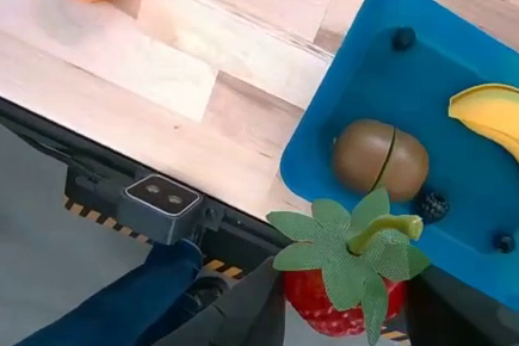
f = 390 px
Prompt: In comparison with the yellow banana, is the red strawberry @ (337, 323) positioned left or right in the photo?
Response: left

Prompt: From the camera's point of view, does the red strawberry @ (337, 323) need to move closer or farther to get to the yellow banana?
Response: farther

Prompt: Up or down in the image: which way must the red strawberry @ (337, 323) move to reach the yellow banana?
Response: up

